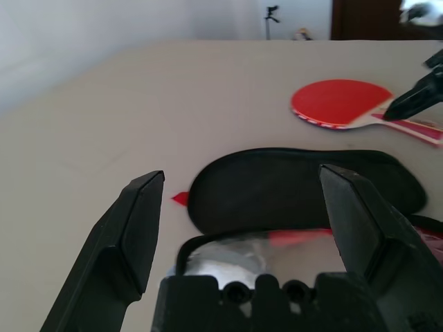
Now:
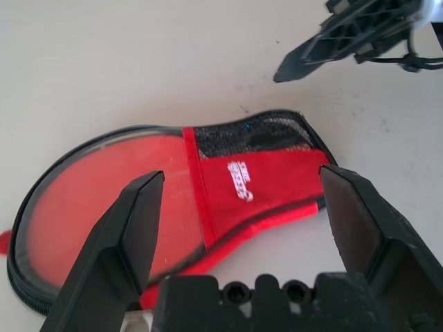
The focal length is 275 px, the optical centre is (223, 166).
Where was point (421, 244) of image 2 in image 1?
on the gripper
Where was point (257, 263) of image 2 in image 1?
hidden
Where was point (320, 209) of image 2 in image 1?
hidden
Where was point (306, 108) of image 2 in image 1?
[412, 155]
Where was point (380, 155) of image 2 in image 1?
out of view
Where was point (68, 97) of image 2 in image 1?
[203, 120]
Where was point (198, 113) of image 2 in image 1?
[305, 145]
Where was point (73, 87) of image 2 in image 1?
[207, 112]
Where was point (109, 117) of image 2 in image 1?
[231, 139]
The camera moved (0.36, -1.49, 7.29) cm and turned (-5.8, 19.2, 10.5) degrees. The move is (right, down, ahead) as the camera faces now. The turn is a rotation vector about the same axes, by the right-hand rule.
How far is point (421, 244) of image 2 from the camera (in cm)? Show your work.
Match in image 1: it moves with the camera, so can't triangulate
Depth ≈ 7.0 cm
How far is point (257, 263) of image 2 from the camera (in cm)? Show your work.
Match in image 1: hidden, so can't triangulate
Depth ≈ 22.9 cm
